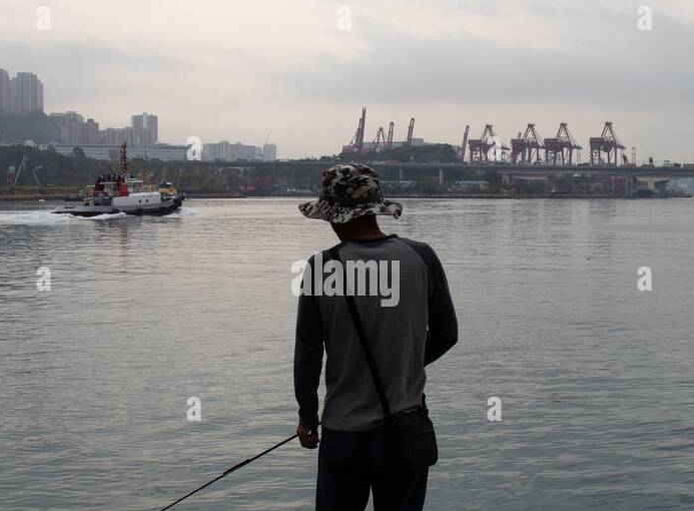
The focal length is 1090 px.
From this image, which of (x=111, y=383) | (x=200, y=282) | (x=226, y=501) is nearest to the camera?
(x=226, y=501)

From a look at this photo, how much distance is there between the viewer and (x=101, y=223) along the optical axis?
79985 millimetres

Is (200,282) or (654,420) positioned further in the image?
(200,282)

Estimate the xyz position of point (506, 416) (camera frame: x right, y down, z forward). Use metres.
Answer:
(1.90, 1.92, 12.89)

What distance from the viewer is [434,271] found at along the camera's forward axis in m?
4.69

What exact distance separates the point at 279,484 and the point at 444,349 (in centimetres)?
528

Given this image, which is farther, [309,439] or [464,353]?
[464,353]

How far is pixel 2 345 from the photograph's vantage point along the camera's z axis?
60.7 ft

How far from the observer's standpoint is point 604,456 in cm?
1089

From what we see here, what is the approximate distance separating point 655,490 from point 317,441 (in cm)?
564

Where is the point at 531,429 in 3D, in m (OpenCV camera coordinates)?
(2.08, 1.96, 12.17)

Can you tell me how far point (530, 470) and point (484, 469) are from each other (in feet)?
1.45

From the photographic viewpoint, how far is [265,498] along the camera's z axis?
9.32m

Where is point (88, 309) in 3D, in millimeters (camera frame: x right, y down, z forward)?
(-5831, 1213, 24465)

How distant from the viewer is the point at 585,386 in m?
14.9

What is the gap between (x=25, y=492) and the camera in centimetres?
933

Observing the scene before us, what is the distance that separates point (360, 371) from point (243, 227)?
72.6 m

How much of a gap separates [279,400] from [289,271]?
76.1 feet

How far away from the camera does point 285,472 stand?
10.2 meters

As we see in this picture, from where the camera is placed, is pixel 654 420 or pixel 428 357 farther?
pixel 654 420

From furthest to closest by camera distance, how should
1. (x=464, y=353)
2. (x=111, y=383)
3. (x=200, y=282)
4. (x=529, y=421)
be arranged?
(x=200, y=282) > (x=464, y=353) > (x=111, y=383) > (x=529, y=421)

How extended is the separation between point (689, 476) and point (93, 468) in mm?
5629

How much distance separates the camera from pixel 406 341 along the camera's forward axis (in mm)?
4580
